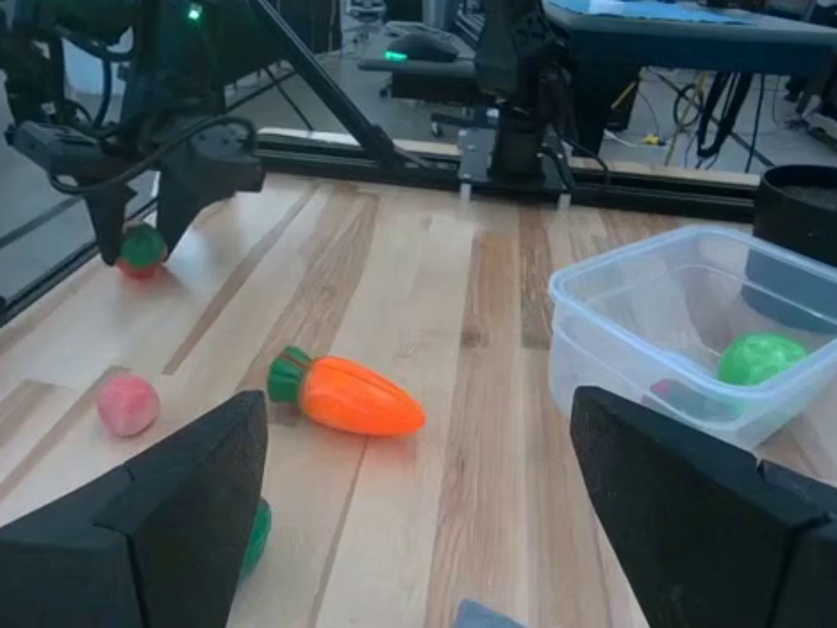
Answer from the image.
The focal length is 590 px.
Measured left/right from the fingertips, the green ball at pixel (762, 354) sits 22 cm to the right.
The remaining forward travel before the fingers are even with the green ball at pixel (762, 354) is 21 cm.
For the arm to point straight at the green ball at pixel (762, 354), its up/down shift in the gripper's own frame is 9 cm down.
